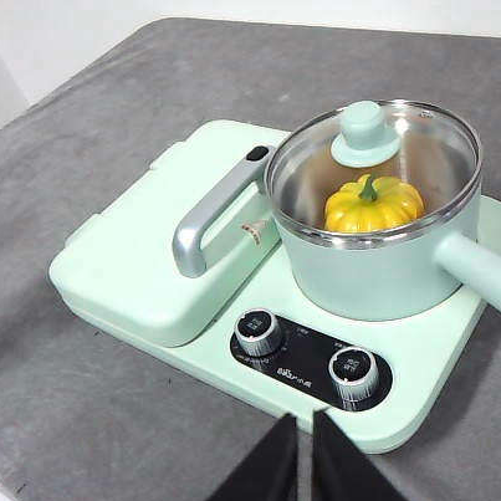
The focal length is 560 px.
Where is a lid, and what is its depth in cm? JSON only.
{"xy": [420, 143], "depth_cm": 43.2}
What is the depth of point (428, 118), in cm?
42.9
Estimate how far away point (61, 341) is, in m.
0.561
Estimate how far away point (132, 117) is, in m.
0.835
